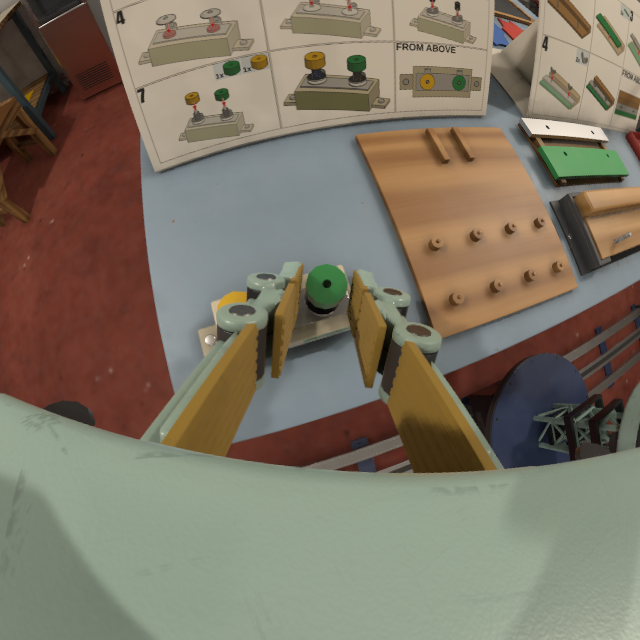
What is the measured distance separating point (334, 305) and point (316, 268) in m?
0.03

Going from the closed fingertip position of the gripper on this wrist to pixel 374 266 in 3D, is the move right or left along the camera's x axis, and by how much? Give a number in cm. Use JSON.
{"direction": "right", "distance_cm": 4.6}

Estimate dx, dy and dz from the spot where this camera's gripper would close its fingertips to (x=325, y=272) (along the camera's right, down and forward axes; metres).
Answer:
(0.000, -0.018, 0.006)

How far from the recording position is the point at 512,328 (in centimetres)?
28.8

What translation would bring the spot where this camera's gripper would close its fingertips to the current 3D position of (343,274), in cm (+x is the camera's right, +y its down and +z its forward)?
(1.1, -1.7, 0.6)

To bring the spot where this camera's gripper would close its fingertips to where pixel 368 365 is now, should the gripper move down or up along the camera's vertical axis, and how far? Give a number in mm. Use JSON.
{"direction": "down", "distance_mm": 33}

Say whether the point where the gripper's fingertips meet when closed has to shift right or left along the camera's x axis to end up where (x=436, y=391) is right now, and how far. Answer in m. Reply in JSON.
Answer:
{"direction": "right", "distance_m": 0.031}

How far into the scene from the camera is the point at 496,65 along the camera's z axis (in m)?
0.37

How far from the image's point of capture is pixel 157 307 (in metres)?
0.27

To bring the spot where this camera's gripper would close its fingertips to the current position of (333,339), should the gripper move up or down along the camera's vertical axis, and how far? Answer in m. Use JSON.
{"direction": "down", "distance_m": 0.029}

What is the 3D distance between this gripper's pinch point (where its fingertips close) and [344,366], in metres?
0.09

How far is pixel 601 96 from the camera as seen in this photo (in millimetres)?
319

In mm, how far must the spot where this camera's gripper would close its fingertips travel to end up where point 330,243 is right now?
108

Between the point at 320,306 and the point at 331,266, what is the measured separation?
0.03 metres

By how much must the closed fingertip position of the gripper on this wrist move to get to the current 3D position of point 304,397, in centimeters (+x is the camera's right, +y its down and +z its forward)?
(-1.7, 7.7, 6.5)

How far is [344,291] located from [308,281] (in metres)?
0.02

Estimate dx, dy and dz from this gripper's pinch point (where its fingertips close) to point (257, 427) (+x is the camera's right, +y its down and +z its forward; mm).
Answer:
(-56, 102, 58)

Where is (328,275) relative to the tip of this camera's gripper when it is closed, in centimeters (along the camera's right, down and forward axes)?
(0.2, -1.6, 0.6)

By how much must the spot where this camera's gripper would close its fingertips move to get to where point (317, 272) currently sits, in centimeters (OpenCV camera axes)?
(-0.5, -1.8, 0.5)

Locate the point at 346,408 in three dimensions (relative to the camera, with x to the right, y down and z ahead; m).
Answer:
(0.022, 0.075, 0.265)
